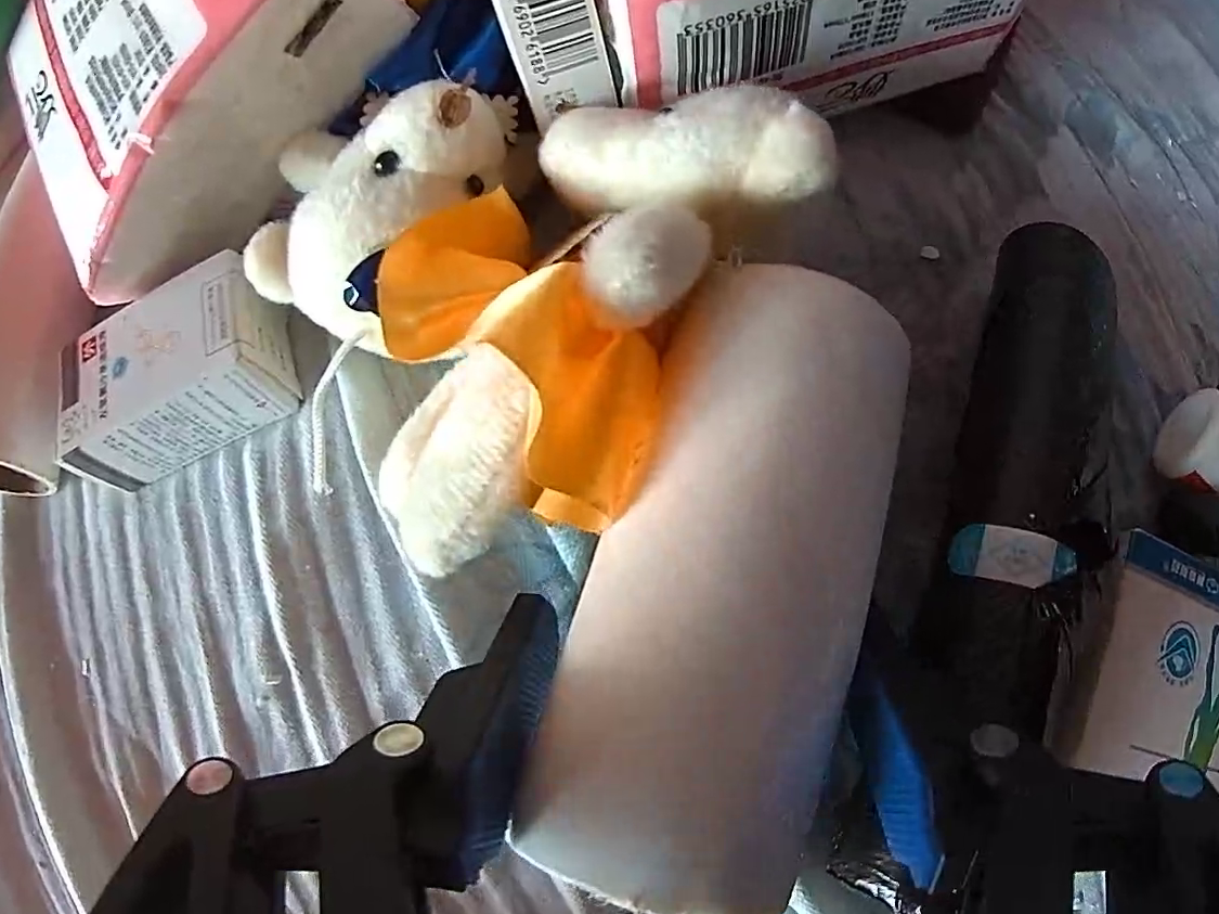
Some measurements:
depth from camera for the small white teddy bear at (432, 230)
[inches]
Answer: 4.1 inches
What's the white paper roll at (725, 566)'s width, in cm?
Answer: 4.1 centimeters
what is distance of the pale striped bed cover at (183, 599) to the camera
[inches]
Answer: 4.7 inches
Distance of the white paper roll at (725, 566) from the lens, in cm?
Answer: 8.9 centimeters
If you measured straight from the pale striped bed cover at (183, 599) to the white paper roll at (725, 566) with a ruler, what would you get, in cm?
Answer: 13.0 centimeters
